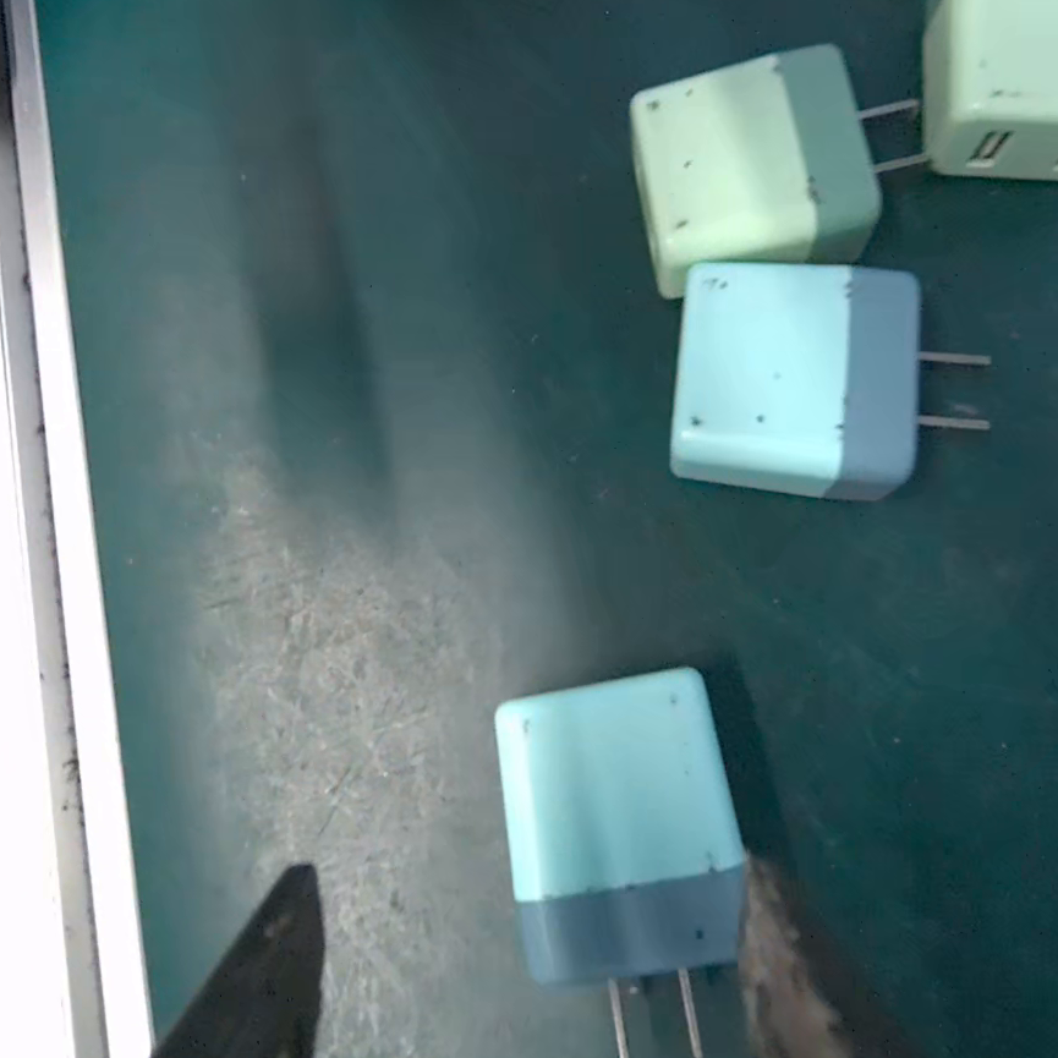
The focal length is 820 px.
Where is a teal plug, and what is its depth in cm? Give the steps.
Pixel: (614, 826)
Edge pixels: (513, 886), (746, 856)
Size in the image = √((746 - 513)² + (886 - 856)²) = 235 px
True size ≈ 4.2 cm
Depth = focal length × true size / size in the image = 820 × 4.2 / 235 = 14.7 cm
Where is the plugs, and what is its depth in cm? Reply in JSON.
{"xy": [791, 381], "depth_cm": 16.2}
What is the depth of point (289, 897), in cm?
9.4
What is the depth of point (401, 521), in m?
0.192
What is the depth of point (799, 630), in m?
0.175
